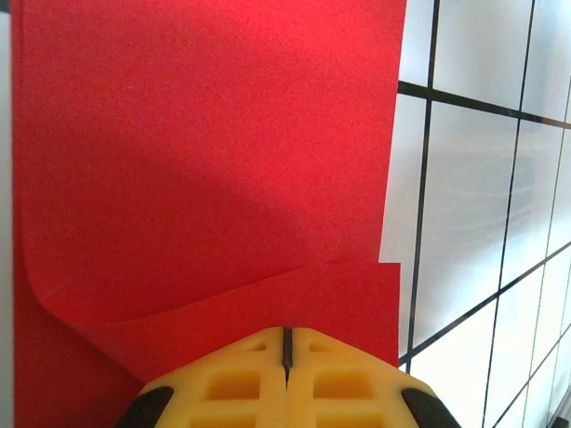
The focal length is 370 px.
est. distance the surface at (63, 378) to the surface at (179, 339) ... 0.021 m
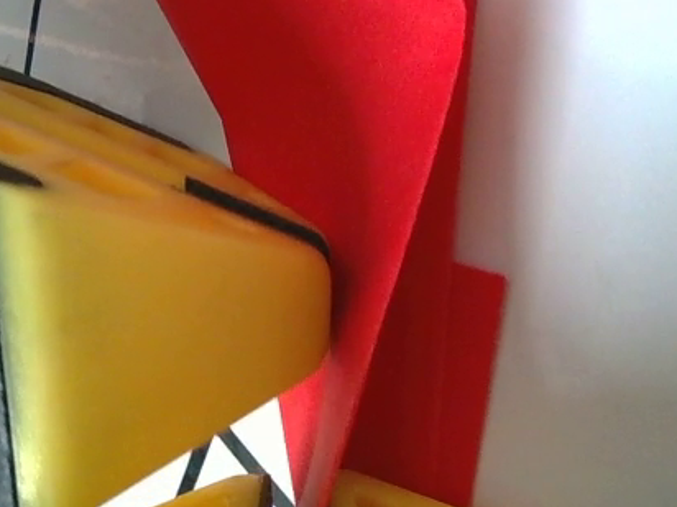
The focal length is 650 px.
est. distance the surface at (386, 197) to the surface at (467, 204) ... 0.010 m
